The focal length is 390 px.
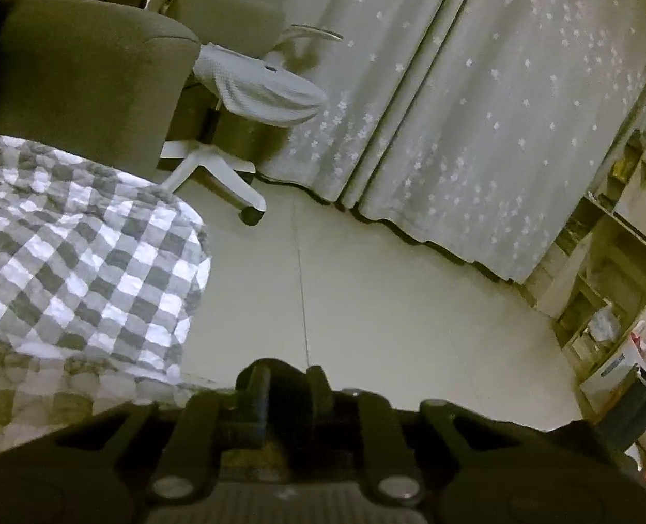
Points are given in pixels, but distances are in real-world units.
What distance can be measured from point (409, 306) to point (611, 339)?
1122 mm

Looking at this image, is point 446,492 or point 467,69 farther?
point 467,69

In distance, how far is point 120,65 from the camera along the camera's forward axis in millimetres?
225

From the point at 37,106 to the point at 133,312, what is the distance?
0.176 meters

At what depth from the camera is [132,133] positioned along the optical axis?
26.6 cm

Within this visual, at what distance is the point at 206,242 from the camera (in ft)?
0.942

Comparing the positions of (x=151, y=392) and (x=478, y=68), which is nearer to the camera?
(x=151, y=392)

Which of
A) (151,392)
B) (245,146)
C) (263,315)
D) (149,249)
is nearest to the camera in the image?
(151,392)

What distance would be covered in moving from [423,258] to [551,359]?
78.9cm

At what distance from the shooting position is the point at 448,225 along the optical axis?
176.8 cm

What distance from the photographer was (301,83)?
3.478 feet

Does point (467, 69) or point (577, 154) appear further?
point (577, 154)

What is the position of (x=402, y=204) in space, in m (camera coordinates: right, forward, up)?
(0.358, 1.706, 0.260)

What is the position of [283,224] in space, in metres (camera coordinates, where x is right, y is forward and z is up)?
(-0.134, 1.333, 0.131)

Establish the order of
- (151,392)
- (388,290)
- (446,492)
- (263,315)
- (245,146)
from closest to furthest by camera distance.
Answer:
(446,492)
(151,392)
(263,315)
(388,290)
(245,146)

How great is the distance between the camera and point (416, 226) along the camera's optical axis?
1.746 m

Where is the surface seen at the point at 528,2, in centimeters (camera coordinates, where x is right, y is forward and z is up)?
(94.4, 125.4, 115.6)

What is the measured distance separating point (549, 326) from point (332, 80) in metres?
1.687

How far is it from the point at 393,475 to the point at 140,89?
11.55 inches

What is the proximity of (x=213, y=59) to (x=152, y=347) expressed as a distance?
80.8 centimetres

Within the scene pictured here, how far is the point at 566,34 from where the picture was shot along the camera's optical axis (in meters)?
1.327

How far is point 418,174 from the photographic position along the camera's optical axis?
64.56 inches

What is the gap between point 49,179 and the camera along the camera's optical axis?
22.9cm
